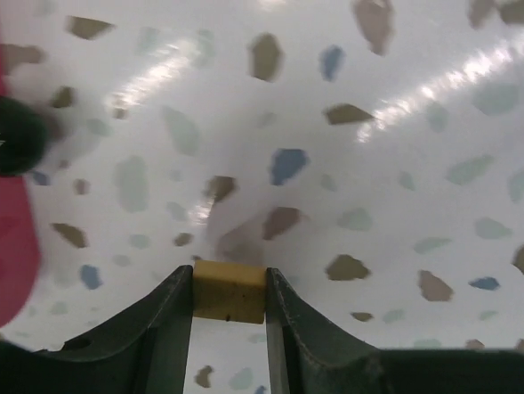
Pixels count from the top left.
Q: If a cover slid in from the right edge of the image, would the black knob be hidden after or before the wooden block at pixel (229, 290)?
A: After
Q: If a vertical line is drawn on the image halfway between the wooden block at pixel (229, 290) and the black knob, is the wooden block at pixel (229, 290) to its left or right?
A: Right
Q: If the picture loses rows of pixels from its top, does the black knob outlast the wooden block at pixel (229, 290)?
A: No
